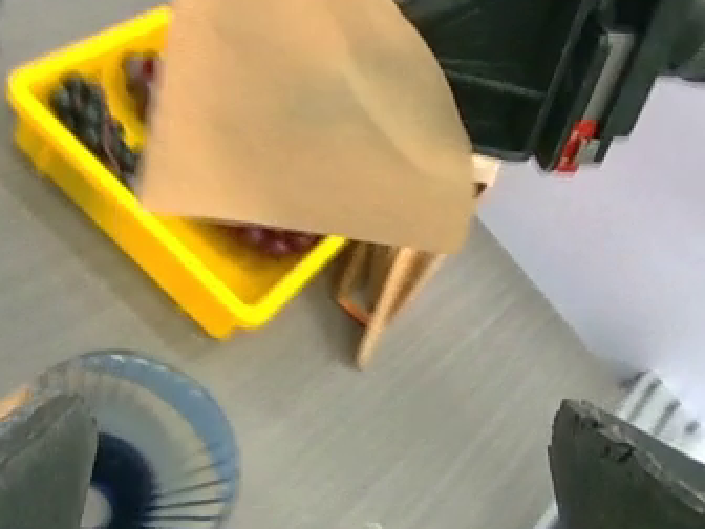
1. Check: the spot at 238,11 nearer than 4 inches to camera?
No.
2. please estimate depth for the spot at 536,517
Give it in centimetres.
About 69.6 centimetres.
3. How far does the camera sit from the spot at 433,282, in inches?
About 30.9 inches.
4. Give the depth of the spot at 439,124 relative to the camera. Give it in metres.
About 0.259 metres.
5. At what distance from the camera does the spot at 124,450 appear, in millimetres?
About 385 millimetres.
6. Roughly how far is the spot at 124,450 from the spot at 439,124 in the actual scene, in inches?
About 8.9 inches.
